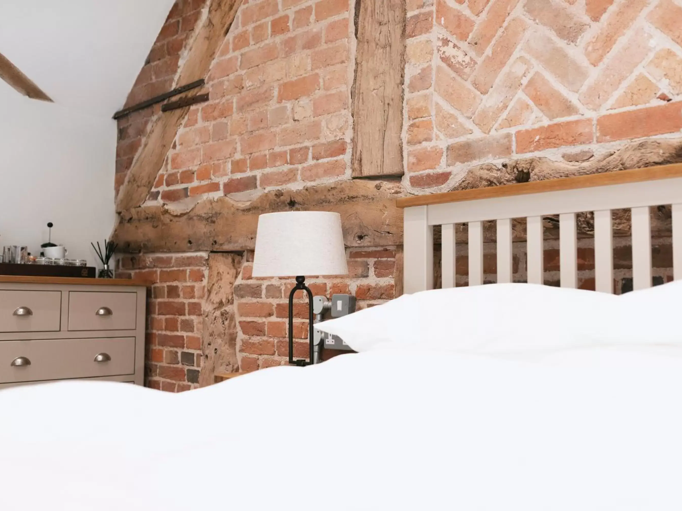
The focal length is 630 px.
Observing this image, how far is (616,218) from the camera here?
1771 mm

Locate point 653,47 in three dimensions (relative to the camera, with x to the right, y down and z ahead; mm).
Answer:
(870, -580, 1740)

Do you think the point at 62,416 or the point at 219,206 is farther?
the point at 219,206

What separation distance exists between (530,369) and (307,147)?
198cm

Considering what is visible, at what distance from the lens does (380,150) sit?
2.34 meters

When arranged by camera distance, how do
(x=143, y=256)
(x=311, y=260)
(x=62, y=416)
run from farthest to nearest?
(x=143, y=256) → (x=311, y=260) → (x=62, y=416)

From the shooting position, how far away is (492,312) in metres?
1.33

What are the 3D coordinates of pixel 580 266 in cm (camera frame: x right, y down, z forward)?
(72, 3, 186)

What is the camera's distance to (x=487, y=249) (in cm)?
208

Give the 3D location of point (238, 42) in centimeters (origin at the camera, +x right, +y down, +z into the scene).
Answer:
(-48, -100, 293)

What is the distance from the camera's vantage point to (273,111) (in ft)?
8.99

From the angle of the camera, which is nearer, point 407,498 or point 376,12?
point 407,498

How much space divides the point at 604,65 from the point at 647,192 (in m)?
0.48

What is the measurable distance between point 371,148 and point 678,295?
4.69 feet

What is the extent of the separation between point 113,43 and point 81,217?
94 cm

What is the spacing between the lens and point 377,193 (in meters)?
2.33

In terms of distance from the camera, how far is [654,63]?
174 cm

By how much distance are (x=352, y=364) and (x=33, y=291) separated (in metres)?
2.44

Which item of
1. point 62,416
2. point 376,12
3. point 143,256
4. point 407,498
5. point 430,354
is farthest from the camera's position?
point 143,256

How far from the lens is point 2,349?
2739 mm

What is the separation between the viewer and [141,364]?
320 cm

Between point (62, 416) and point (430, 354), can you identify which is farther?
point (430, 354)

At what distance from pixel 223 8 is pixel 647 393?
113 inches
